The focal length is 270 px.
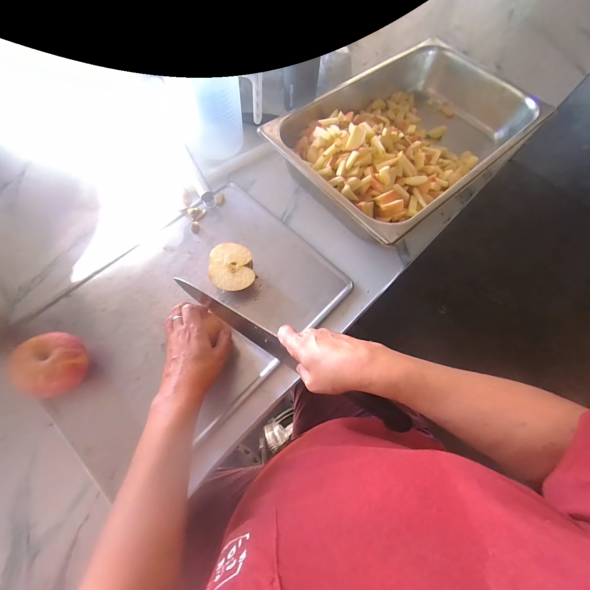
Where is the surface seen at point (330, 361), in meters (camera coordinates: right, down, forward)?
(0.038, 0.071, 0.291)

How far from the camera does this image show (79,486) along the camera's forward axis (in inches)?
13.71

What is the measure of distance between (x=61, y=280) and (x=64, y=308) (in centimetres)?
5.4

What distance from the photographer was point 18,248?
464 millimetres

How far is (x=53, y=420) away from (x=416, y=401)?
464 millimetres

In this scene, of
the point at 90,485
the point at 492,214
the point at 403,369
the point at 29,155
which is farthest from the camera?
the point at 492,214

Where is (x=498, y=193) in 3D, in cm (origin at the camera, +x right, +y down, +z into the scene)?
(99.7, -49.7, 132.6)

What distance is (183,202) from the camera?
52.2 centimetres

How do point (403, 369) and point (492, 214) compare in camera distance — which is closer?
point (403, 369)

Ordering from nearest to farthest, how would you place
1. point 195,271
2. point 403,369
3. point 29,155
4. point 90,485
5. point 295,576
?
point 295,576
point 403,369
point 90,485
point 195,271
point 29,155

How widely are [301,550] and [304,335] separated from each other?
0.187 metres

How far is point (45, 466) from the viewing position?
0.353 m

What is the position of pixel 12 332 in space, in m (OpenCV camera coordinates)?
(-0.408, 0.054, 0.396)

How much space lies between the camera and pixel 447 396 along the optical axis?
0.257 metres

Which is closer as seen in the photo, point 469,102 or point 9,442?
point 9,442

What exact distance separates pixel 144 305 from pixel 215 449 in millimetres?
249

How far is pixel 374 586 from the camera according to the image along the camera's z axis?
0.483ft

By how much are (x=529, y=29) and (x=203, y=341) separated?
4.296 ft

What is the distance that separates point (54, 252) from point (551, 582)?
66.5cm

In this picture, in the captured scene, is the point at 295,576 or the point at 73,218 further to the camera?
the point at 73,218

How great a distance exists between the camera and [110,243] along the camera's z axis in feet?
1.613

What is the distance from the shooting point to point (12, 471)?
1.152 ft

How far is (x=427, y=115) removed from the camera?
2.228 feet
